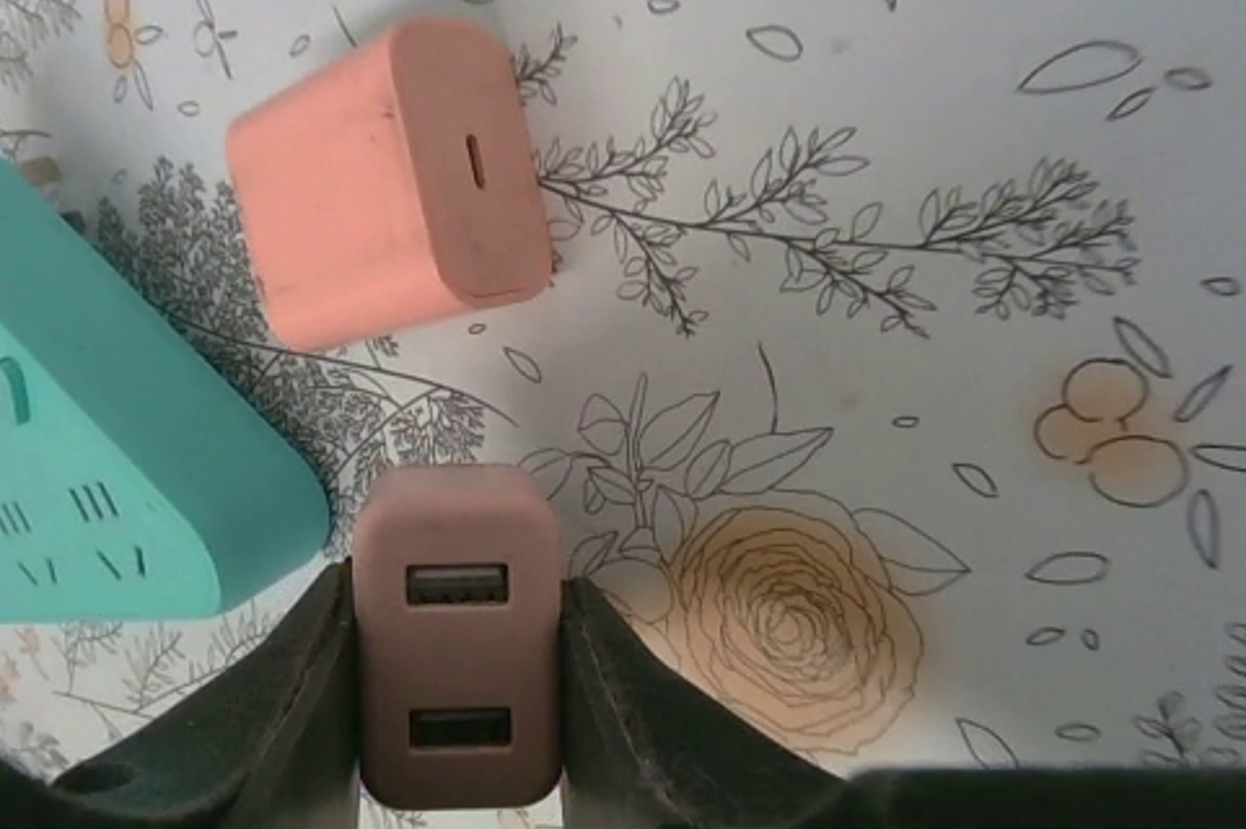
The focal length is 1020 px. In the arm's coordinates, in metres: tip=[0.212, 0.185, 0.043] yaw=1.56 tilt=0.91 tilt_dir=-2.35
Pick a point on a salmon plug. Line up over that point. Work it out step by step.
Salmon plug: at (382, 180)
Spot straight below the gripper: (589, 543)
Offset right in the picture: about -0.018 m
Offset up in the picture: about 0.058 m
Picture right, in the arm's axes = (cos(yaw), sin(yaw)) = (cos(1.56), sin(1.56)) = (0.011, 1.000)
Picture up, in the arm's axes = (-sin(yaw), cos(yaw)) = (-1.000, 0.011)
Move = offset right * picture right + offset up * picture up = -0.018 * (0.011, 1.000) + 0.058 * (-1.000, 0.011) = (-0.058, -0.017) m
New position = tip + move = (0.212, 0.185) + (-0.058, -0.017) = (0.154, 0.168) m
Length of the move = sqrt((-0.058)^2 + (-0.017)^2) = 0.060 m
Lined up before moving (within 0.02 m)? 0.060 >= 0.02, so no
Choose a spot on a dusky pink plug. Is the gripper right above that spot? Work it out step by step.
Dusky pink plug: at (457, 703)
Spot straight below the gripper: (589, 543)
Offset right in the picture: about 0.016 m (measured parallel to the ground, though from here the point appears left of the landing spot)
Offset up in the picture: about -0.004 m
Picture right, in the arm's axes = (cos(yaw), sin(yaw)) = (cos(1.56), sin(1.56)) = (0.011, 1.000)
Picture up, in the arm's axes = (-sin(yaw), cos(yaw)) = (-1.000, 0.011)
Move = offset right * picture right + offset up * picture up = 0.016 * (0.011, 1.000) + (-0.004) * (-1.000, 0.011) = (0.004, 0.016) m
New position = tip + move = (0.212, 0.185) + (0.004, 0.016) = (0.216, 0.201) m
Length of the move = sqrt(0.004^2 + 0.016^2) = 0.016 m
Lined up (within 0.02 m)? 0.016 < 0.02, so yes
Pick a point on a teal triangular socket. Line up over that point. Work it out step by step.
Teal triangular socket: at (37, 446)
Spot straight below the gripper: (589, 543)
Offset right in the picture: about -0.113 m
Offset up in the picture: about 0.004 m
Picture right, in the arm's axes = (cos(yaw), sin(yaw)) = (cos(1.56), sin(1.56)) = (0.011, 1.000)
Picture up, in the arm's axes = (-sin(yaw), cos(yaw)) = (-1.000, 0.011)
Move = offset right * picture right + offset up * picture up = -0.113 * (0.011, 1.000) + 0.004 * (-1.000, 0.011) = (-0.005, -0.113) m
New position = tip + move = (0.212, 0.185) + (-0.005, -0.113) = (0.207, 0.072) m
Length of the move = sqrt((-0.005)^2 + (-0.113)^2) = 0.113 m
Lined up before moving (within 0.02 m)? 0.113 >= 0.02, so no
